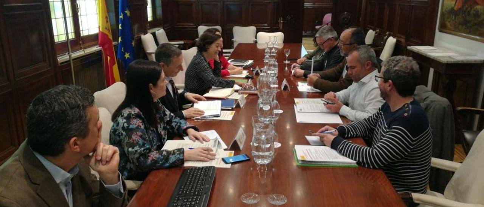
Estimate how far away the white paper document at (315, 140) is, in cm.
193.4
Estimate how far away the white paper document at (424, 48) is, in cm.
441.0
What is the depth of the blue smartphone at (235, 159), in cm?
170.6
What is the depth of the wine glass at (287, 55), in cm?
459.4
